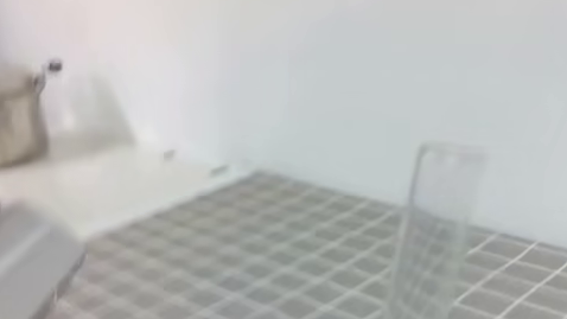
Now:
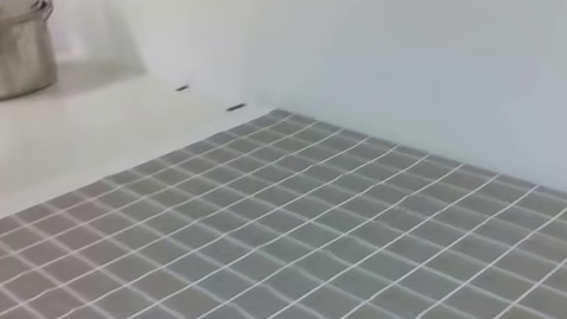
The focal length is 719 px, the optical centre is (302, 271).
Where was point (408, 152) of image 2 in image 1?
[379, 205]
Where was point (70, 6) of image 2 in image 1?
[62, 80]
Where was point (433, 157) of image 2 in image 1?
[400, 209]
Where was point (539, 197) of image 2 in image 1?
[500, 242]
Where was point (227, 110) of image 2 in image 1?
[210, 172]
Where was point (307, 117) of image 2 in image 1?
[285, 178]
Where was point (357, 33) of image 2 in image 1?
[329, 98]
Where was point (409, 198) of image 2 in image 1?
[379, 245]
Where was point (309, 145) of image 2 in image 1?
[286, 202]
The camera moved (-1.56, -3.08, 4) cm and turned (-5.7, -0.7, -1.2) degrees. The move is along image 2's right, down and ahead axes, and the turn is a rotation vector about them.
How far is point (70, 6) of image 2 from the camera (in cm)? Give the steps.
In image 1: (62, 80)
Lens distortion: small
Corrected for the turn = (62, 80) rotated by (5.7, 0.7, 1.2) degrees = (69, -3)
Disparity in y = -3 - 6 = -9 px, too small to triangulate
Depth by eye ~ 135.7 cm
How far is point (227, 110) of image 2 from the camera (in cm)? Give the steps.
In image 1: (210, 172)
Lens distortion: small
Corrected for the turn = (210, 172) rotated by (5.7, 0.7, 1.2) degrees = (220, 96)
Disparity in y = 96 - 110 = -14 px
Pixels from centre = 96 - 271 = -175 px
Depth = (focal length * move down - pixels from centre * move ahead) / disparity = (719 * (-3.08) - (-175) * 4) / (-14) = (-2214.52 - (-700)) / (-14) = -1514.52 / (-14) = 108.2 cm
